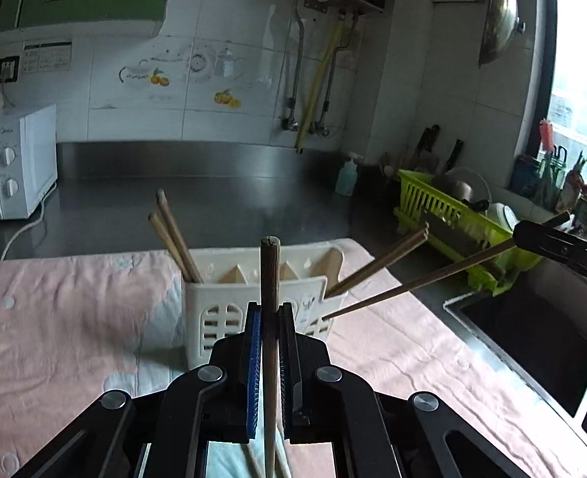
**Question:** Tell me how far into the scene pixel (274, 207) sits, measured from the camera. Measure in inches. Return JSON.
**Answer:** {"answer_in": 35.8}

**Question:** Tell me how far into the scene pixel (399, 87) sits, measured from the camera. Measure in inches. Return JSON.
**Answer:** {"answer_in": 42.7}

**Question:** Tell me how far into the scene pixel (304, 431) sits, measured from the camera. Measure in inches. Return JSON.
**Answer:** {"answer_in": 2.6}

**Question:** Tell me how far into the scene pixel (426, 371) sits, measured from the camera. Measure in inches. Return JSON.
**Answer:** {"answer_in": 16.2}

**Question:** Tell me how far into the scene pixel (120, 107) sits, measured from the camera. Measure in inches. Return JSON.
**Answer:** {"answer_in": 32.9}

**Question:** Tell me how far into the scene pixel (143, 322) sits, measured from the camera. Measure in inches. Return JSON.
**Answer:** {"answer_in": 15.6}

